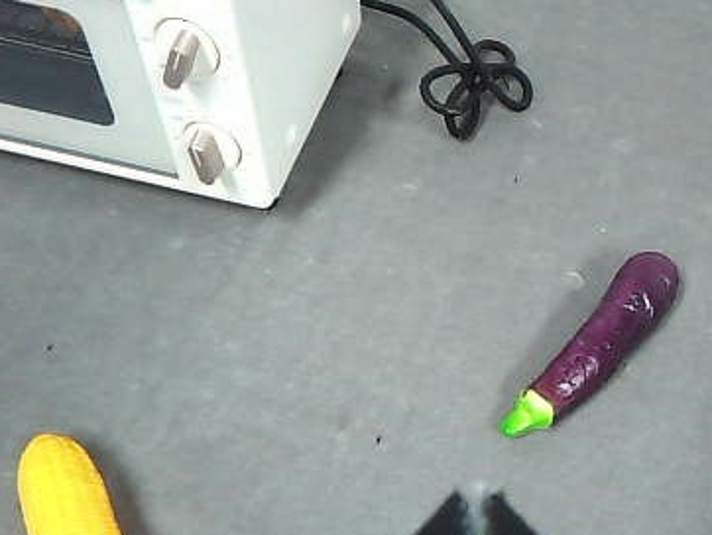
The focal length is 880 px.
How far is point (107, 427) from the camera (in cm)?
53.1
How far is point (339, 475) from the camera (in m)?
0.525
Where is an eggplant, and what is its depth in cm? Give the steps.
Location: (644, 290)
Edges: (575, 337), (615, 368)
Apparent size = sqrt((615 - 575)^2 + (368 - 337)^2) = 51 px
True size: about 3.3 cm
Depth = focal length * true size / apparent size = 880 * 3.3 / 51 = 56.9 cm
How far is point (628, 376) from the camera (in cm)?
57.8
